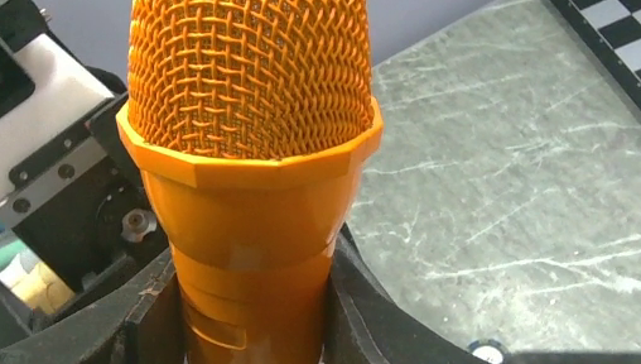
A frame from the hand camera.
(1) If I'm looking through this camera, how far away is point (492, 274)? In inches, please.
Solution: 20.1 in
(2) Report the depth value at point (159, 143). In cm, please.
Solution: 8.5 cm
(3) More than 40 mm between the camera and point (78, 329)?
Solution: yes
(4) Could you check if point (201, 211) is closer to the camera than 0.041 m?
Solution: no
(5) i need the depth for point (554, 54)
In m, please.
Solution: 0.628 m
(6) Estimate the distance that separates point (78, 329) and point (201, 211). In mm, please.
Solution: 27 mm
